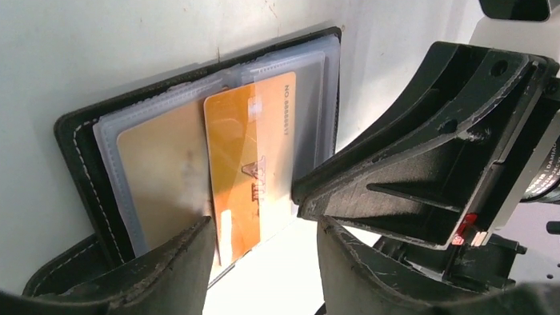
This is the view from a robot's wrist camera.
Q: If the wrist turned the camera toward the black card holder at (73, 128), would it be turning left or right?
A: left
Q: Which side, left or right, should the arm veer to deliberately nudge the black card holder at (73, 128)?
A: left
